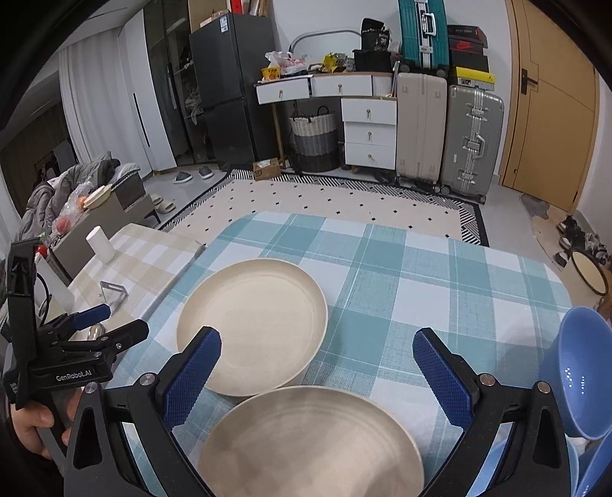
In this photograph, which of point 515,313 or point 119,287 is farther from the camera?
point 119,287

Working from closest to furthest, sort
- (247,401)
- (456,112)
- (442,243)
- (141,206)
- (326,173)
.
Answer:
1. (247,401)
2. (442,243)
3. (456,112)
4. (141,206)
5. (326,173)

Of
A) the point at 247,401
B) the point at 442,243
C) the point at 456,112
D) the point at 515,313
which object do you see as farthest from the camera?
the point at 456,112

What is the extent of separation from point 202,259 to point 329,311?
24.4cm

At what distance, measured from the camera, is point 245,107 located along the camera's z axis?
1.40 m

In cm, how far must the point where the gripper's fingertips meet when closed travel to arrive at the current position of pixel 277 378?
12.5

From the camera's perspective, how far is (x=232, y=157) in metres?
1.81

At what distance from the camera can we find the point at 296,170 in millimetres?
1707

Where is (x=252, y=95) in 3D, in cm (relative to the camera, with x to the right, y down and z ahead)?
(-47.7, -125.2, 135.8)

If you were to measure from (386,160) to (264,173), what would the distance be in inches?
34.95

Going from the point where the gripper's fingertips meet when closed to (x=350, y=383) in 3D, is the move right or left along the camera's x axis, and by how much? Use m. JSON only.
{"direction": "right", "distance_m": 0.033}

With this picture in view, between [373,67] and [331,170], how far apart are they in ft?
2.76

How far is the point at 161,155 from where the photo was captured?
221.7 cm

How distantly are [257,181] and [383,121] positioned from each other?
99.6 cm

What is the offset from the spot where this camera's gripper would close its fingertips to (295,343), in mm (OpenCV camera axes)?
(-24, 51, 120)

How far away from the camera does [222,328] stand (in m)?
0.27

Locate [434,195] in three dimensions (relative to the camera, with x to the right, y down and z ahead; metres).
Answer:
(0.745, -0.437, 1.309)

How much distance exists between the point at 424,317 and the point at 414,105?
1.32m

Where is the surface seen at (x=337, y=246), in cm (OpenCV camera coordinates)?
(3.2, -2.8, 36.5)

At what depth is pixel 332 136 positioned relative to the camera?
4.931 ft

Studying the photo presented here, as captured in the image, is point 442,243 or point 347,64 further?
point 347,64

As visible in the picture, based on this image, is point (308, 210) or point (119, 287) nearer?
point (119, 287)

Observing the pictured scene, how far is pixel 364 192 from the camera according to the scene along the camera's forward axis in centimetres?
137.9

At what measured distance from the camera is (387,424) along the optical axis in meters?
0.16

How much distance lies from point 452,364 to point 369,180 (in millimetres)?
1575

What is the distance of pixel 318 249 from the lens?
0.36 meters

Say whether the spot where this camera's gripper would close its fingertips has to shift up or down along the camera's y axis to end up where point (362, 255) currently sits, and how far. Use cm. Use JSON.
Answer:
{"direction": "up", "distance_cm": 5.0}
